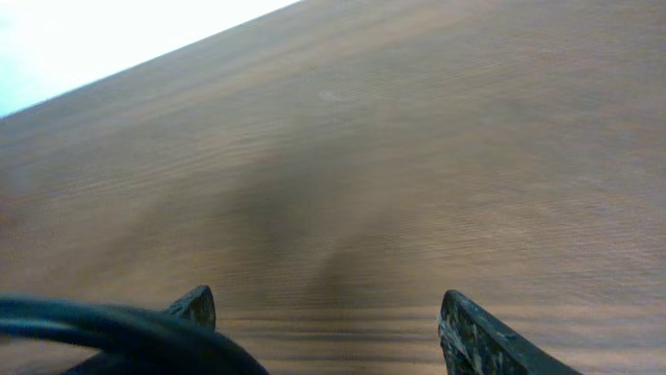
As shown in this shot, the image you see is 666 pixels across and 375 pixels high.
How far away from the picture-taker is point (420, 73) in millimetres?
284

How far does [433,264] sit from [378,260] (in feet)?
0.109

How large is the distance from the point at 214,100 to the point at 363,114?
0.190 metres

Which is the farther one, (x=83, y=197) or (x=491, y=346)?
(x=83, y=197)

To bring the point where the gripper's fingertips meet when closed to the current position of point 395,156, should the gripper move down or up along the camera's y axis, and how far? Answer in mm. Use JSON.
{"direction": "up", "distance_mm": 56}

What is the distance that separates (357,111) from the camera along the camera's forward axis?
11.32 inches

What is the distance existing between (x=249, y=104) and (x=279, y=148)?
8.4 centimetres

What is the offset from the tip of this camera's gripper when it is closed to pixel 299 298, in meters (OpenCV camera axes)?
(-0.020, 0.037, 0.121)

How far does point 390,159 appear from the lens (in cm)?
24.7

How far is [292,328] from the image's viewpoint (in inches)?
8.11

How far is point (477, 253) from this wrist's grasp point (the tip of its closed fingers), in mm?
127

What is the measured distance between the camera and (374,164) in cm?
25.1

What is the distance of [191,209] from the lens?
298mm

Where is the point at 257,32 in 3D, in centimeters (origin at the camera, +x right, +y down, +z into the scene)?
(-9.4, -19.8, 43.4)

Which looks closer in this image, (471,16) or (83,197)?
(471,16)

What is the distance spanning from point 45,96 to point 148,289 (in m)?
0.520

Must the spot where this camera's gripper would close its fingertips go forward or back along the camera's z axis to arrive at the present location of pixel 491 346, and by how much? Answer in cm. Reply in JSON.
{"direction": "back", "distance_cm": 2.6}

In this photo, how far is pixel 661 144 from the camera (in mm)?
185

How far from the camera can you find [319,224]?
9.45 inches

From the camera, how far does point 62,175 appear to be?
0.421m

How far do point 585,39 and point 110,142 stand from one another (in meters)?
0.497

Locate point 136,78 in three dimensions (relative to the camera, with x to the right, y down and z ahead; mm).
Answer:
(-288, -160, 499)

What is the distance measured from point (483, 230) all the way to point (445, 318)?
119 millimetres

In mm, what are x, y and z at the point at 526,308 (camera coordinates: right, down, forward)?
(98, 61, 167)

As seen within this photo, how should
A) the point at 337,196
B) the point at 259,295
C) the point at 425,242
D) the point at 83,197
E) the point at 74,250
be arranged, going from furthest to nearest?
the point at 83,197 → the point at 74,250 → the point at 337,196 → the point at 259,295 → the point at 425,242

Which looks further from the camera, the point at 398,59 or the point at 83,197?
the point at 83,197

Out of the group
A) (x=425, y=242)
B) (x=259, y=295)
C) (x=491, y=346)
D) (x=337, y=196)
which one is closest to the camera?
(x=491, y=346)
